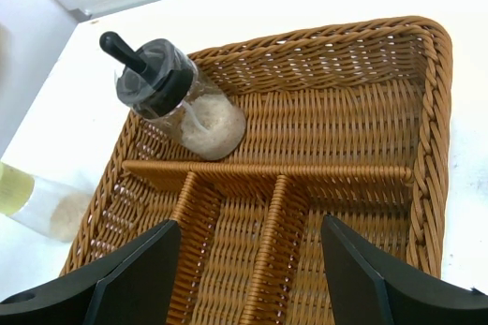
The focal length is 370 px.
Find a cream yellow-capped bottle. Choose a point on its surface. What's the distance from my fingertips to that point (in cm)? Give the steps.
Where the fingertips would meet: pixel (249, 226), depth ≈ 14.9 cm
Cream yellow-capped bottle: pixel (45, 205), depth ≈ 38.2 cm
Forward = object depth - fingertip depth = 38.2 - 14.9 = 23.3 cm
Right of the fingertips ≈ -22.1 cm
Down from the fingertips ≈ 0.9 cm
Total distance = sqrt(forward^2 + right^2 + down^2) = sqrt(23.3^2 + (-22.1)^2 + 0.9^2) = 32.1 cm
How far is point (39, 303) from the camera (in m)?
0.07
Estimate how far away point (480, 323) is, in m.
0.04
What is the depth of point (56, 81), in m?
0.63
